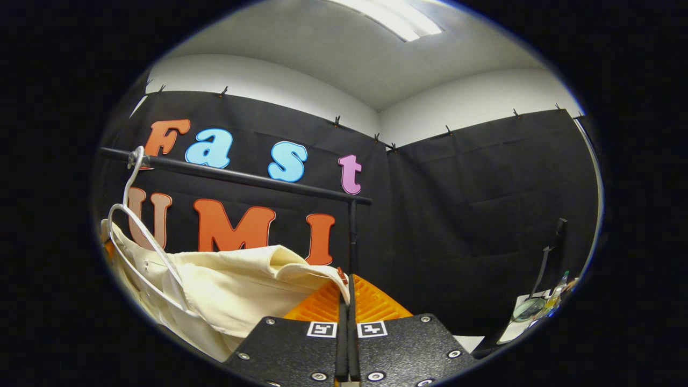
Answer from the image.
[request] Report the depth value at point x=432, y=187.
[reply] roughly 111 cm
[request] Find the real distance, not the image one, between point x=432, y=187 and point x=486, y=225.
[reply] roughly 50 cm
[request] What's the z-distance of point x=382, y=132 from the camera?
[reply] roughly 232 cm
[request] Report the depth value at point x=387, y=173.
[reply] roughly 140 cm
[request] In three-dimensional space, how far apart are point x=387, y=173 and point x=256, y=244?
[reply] roughly 115 cm
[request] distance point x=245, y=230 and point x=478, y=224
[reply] roughly 127 cm
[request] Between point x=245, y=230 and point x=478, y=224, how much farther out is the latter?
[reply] roughly 11 cm
